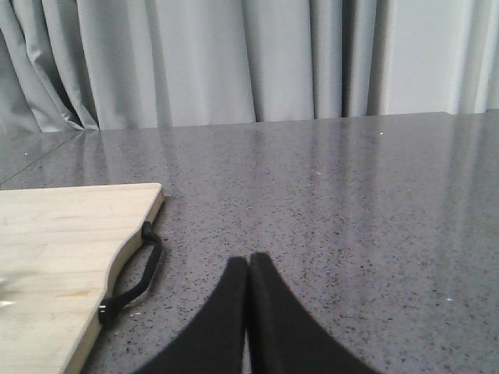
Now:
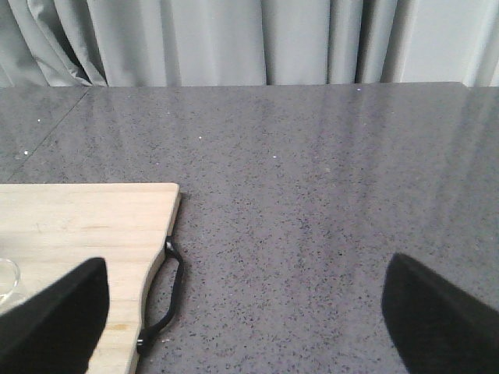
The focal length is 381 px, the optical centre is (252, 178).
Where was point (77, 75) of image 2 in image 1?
[69, 119]
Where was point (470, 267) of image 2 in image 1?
[482, 237]
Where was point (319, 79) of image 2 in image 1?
[306, 116]
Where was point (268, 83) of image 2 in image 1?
[257, 121]
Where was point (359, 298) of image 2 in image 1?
[361, 266]
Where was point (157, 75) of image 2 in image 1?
[149, 117]
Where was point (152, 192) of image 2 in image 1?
[133, 190]
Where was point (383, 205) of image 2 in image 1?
[379, 195]
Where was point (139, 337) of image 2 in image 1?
[102, 303]
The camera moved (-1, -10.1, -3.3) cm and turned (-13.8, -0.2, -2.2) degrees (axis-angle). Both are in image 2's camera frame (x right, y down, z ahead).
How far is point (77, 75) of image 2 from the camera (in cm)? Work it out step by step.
Match in image 1: (69, 119)
Lens distortion: small
Without the rotation = (69, 119) rotated by (13.8, 0.2, 2.2) degrees = (62, 12)
Shift in y = 12 - 75 = -63 px
Pixels from centre = 12 - 178 = -166 px
Depth = (focal length × move down - pixels from centre × move ahead) / shift = (381 × (-10.1) - (-166) × (-3.3)) / (-63) = (-3848.1 - 547.8) / (-63) = -4395.9 / (-63) = 69.8 cm
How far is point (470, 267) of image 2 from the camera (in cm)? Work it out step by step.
Match in image 1: (482, 237)
Lens distortion: small
Without the rotation = (482, 237) rotated by (13.8, 0.2, 2.2) degrees = (481, 153)
Shift in y = 153 - 267 = -114 px
Pixels from centre = 153 - 178 = -25 px
Depth = (focal length × move down - pixels from centre × move ahead) / shift = (381 × (-10.1) - (-25) × (-3.3)) / (-114) = (-3848.1 - 82.5) / (-114) = -3930.6 / (-114) = 34.5 cm
